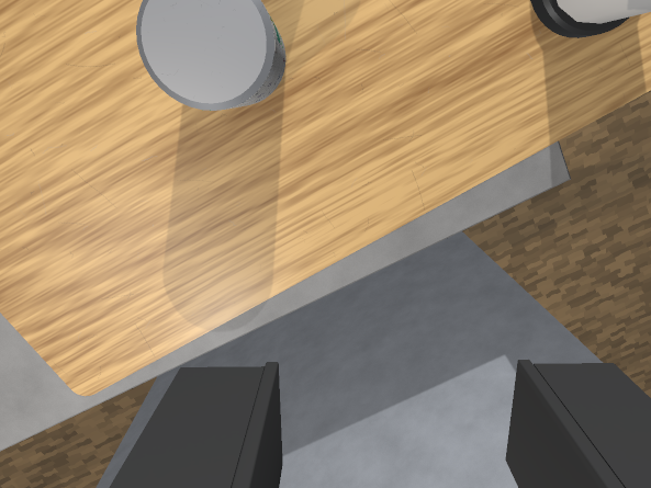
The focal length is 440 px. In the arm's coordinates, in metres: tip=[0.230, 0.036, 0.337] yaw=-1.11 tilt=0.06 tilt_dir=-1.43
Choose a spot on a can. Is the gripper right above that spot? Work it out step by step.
Can: at (209, 40)
Spot straight below the gripper: (330, 158)
Error right in the image ≈ -0.070 m
Error up in the image ≈ 0.080 m
Image right, in the arm's axes = (cos(yaw), sin(yaw)) = (cos(-1.11), sin(-1.11)) = (0.445, -0.896)
Image up, in the arm's axes = (-sin(yaw), cos(yaw)) = (0.896, 0.445)
Move = error right × image right + error up × image up = -0.070 × (0.445, -0.896) + 0.080 × (0.896, 0.445) = (0.041, 0.098) m
New position = tip + move = (0.230, 0.036) + (0.041, 0.098) = (0.271, 0.134) m
Distance to move = √(0.041² + 0.098²) = 0.106 m
Lined up (within 0.02 m)? 0.106 ≥ 0.02, so no
